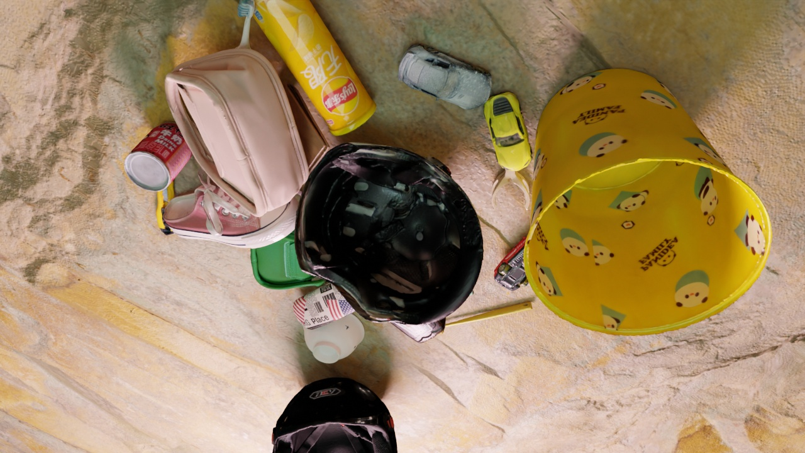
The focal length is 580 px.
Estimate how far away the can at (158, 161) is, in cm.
82.8
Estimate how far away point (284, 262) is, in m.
0.90
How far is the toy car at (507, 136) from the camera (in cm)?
75.5
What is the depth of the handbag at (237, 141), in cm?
75.1
